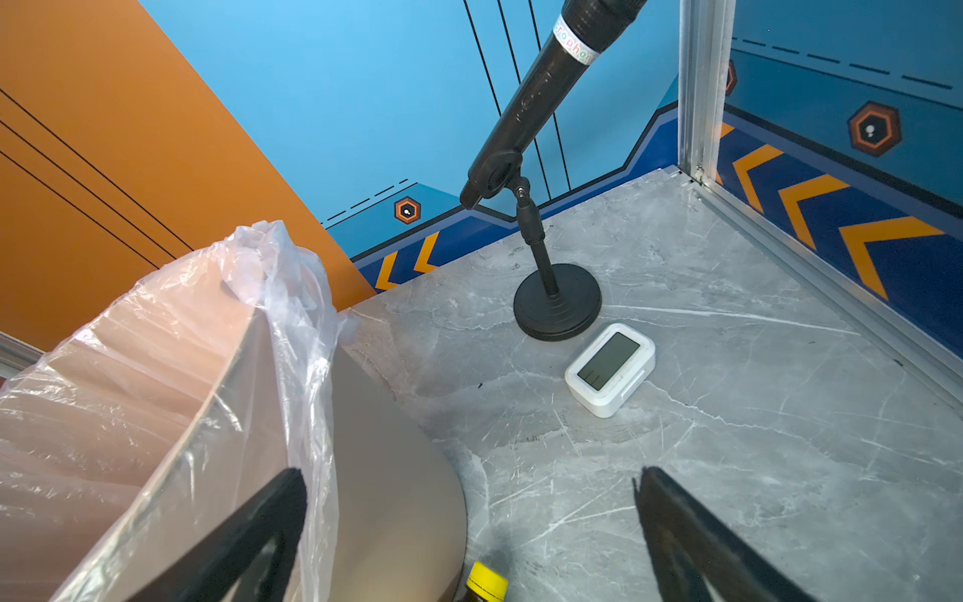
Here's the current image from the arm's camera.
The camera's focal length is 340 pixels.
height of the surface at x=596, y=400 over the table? 30 mm
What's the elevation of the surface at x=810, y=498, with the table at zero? 0 mm
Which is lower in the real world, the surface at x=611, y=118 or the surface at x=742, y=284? The surface at x=742, y=284
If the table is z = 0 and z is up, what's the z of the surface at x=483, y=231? 15 mm
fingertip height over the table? 263 mm
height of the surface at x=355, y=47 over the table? 318 mm
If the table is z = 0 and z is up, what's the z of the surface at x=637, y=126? 66 mm
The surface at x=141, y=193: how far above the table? 302 mm
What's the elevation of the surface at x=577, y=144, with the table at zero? 82 mm
